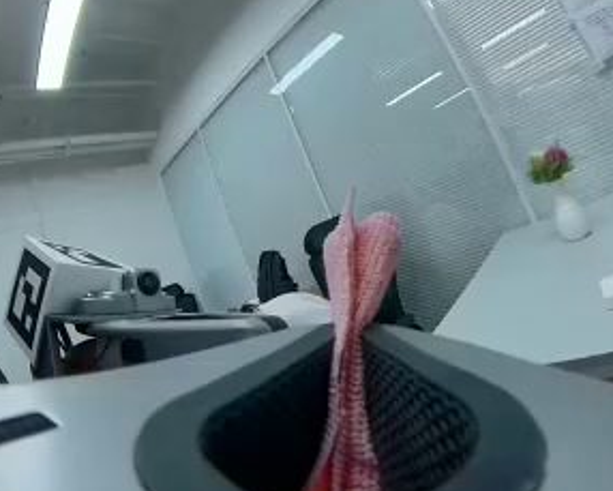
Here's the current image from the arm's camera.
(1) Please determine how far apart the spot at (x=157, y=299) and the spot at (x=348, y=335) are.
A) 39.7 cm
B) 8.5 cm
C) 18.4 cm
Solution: C)
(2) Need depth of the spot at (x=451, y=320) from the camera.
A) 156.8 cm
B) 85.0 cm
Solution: B)
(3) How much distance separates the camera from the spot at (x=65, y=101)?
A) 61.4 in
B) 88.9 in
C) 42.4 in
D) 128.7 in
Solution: D)
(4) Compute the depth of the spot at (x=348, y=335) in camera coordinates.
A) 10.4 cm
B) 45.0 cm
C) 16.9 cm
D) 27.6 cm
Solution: A)
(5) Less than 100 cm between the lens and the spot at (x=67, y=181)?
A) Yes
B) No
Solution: B)
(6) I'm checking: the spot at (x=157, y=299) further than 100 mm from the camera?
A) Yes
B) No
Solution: A)
